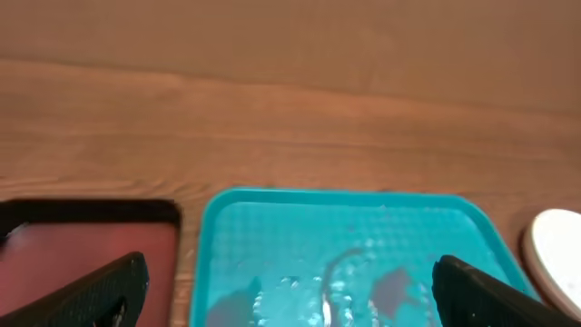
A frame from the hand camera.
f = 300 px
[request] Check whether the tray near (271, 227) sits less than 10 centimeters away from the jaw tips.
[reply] no
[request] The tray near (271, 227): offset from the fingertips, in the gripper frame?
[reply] left 2.6 centimeters; down 16.7 centimeters; forward 23.4 centimeters
